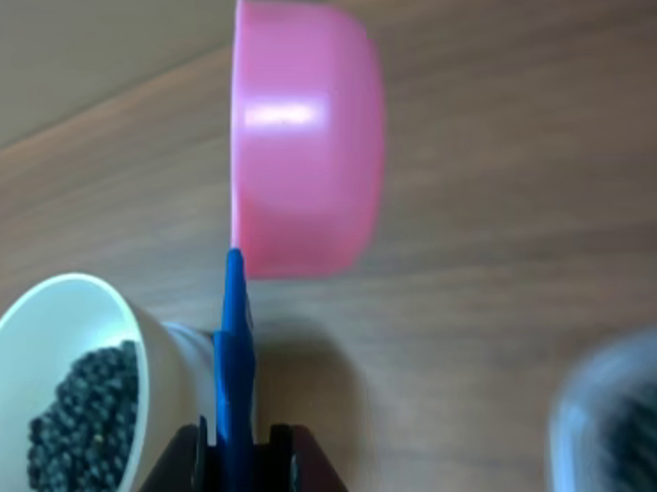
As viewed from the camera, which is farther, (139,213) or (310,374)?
(139,213)

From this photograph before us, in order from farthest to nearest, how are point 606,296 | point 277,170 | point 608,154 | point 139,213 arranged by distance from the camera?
point 139,213 > point 608,154 > point 606,296 > point 277,170

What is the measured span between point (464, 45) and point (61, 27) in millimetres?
336

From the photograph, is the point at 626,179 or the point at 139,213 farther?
the point at 139,213

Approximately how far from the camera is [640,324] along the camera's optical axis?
274 mm

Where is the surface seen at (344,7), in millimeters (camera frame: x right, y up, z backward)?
(11, 177, -431)

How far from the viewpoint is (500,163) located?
1.086ft

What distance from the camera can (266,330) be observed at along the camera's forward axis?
0.368 m

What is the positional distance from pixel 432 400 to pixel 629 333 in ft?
0.309

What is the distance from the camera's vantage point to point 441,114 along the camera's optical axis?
1.181 ft

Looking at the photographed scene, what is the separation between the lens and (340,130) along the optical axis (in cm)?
13.0

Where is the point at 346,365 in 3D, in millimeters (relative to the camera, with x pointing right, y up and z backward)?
(9, -68, -333)

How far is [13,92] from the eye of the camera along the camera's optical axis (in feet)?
1.801

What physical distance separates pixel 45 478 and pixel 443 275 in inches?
10.57

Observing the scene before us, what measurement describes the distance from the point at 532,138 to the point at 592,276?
0.083m

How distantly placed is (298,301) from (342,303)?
0.103ft

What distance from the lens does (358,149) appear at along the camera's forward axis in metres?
0.132

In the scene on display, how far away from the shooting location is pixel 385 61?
395mm

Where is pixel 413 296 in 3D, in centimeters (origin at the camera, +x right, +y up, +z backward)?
(4.6, -2.8, -32.9)

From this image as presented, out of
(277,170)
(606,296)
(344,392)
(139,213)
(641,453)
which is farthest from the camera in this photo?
(139,213)

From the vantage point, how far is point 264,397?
1.154ft

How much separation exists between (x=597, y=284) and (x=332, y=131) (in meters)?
0.206
